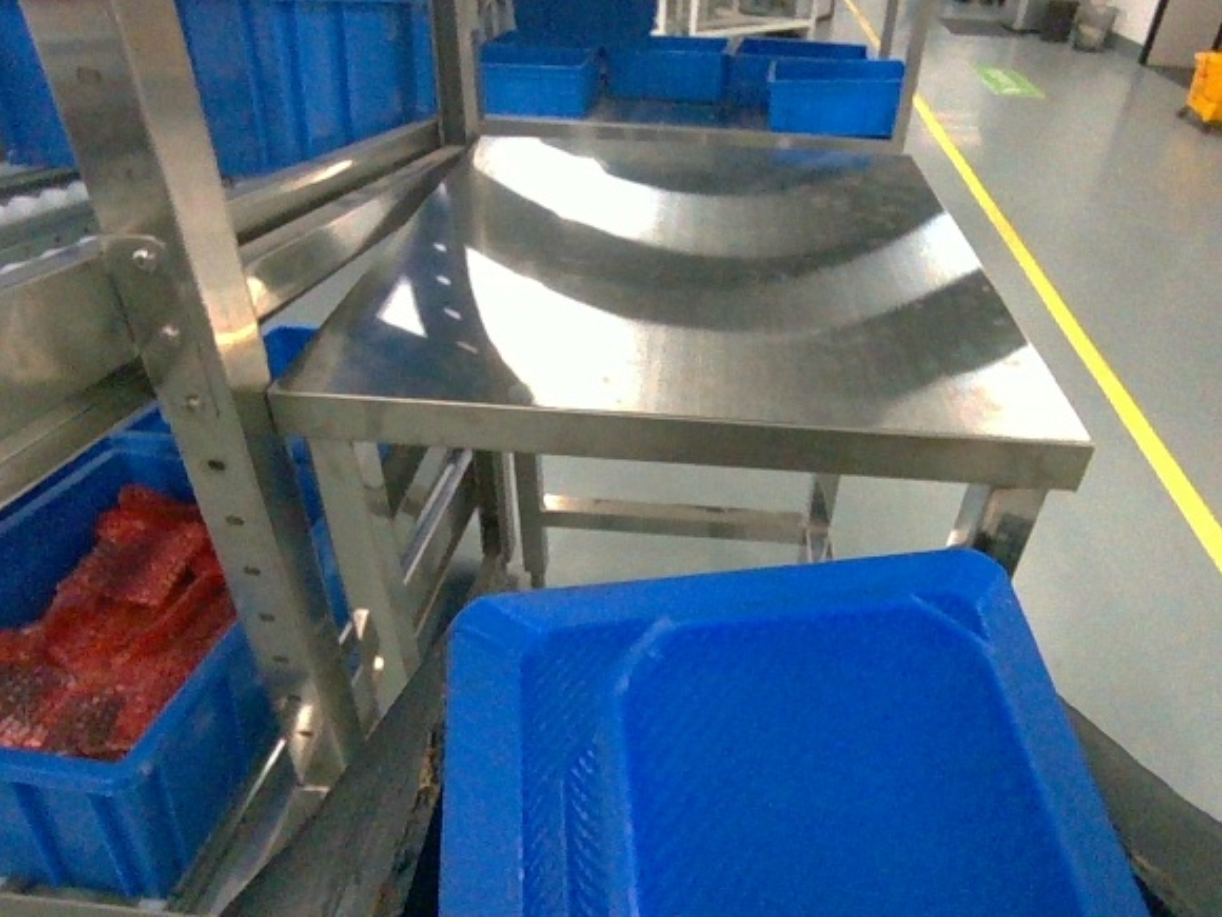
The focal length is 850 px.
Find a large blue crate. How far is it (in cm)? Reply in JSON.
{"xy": [797, 738], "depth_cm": 6.4}
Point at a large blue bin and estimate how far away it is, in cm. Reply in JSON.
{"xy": [296, 1], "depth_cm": 77.6}
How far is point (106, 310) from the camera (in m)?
0.48
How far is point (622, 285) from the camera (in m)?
0.73
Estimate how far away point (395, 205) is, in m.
0.84
